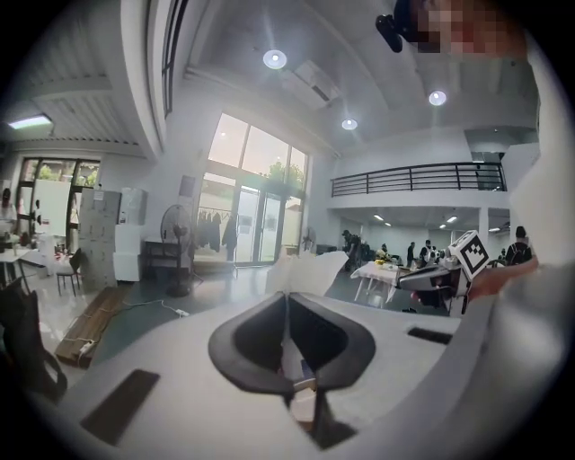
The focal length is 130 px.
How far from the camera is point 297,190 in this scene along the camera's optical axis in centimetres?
508.6

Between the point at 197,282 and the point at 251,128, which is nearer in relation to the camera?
the point at 197,282

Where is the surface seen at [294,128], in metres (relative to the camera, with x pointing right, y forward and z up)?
(0.301, 4.390, 3.639)

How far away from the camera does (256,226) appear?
13.432 ft

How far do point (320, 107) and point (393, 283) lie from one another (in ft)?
16.93

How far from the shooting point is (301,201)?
5.23 m

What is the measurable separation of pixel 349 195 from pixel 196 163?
526.4cm

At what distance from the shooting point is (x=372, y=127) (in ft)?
12.49

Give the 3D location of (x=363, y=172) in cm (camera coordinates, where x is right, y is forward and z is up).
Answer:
(307.5, 475.8, 218.1)

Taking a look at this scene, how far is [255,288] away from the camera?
267.1 cm

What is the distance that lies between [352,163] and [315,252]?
13.325 ft

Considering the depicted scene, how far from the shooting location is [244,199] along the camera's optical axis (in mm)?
3774

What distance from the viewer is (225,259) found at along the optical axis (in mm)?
3375

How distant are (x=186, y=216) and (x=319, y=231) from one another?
459.6 centimetres

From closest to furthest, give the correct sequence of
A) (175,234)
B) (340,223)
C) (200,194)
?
(175,234) < (200,194) < (340,223)

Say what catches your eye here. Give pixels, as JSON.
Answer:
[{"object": "tissue", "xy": [305, 272]}]

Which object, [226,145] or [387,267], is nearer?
[387,267]

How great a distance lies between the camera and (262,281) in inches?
122.70
